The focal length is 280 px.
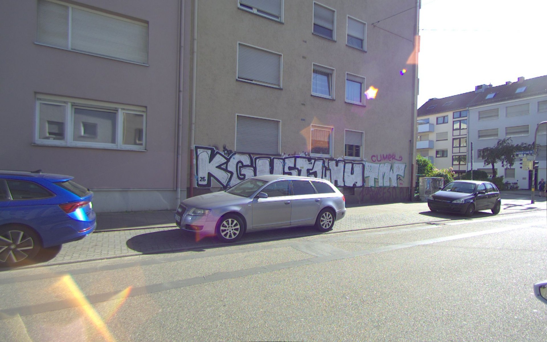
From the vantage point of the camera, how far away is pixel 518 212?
12.6m

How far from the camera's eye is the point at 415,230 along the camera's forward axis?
7914 mm

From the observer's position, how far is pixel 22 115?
7.82m

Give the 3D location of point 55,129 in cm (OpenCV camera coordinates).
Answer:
(-924, -176, 1175)

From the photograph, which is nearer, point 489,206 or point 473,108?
point 489,206

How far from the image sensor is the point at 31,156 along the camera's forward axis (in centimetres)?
793

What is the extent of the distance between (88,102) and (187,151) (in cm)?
329

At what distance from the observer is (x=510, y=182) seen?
3679 centimetres

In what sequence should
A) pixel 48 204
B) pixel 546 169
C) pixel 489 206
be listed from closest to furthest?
pixel 48 204, pixel 489 206, pixel 546 169

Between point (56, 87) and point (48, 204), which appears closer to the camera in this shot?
point (48, 204)

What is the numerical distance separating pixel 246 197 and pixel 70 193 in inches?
132

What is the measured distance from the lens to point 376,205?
522 inches

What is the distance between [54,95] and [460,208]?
1489 cm

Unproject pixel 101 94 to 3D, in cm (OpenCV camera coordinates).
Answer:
(-542, -235, 873)

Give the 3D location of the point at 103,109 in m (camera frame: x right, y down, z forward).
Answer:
(-5.61, -2.00, 9.14)

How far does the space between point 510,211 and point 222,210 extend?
13.8 meters

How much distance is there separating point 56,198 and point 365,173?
1314 centimetres

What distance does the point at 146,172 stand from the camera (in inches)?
372

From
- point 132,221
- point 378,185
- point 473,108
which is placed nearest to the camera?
point 132,221

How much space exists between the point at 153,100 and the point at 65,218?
561cm

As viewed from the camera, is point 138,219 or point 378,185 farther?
point 378,185

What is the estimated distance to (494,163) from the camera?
40.9 meters

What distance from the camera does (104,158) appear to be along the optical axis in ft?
28.9
